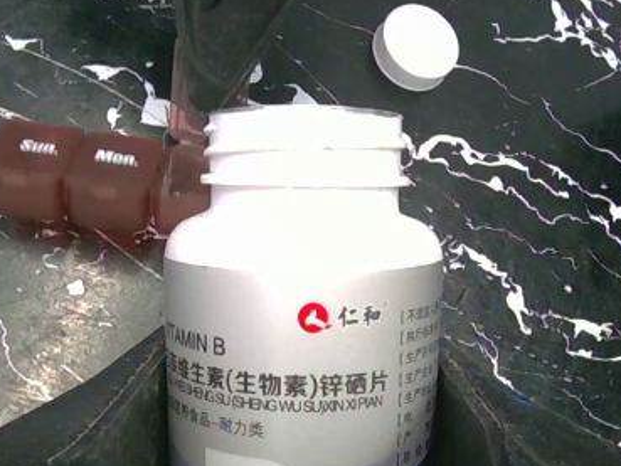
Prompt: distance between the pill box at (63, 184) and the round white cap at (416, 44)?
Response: About 17.2 cm.

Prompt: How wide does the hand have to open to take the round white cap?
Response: About 4.0 cm.

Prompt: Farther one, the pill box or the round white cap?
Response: The round white cap.

